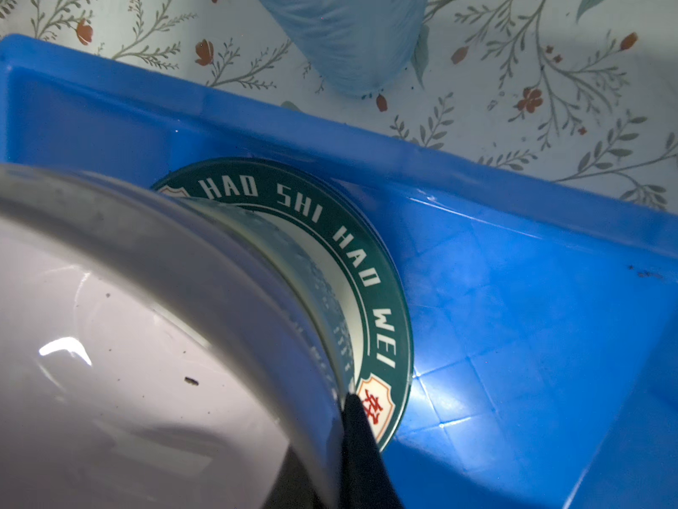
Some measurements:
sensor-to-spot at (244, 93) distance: 0.20 metres
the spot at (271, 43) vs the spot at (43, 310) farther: the spot at (271, 43)
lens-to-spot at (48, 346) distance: 0.10 metres
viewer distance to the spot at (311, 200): 0.15 metres
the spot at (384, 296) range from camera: 0.16 metres
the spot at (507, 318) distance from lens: 0.18 metres
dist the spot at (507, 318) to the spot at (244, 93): 0.22 metres
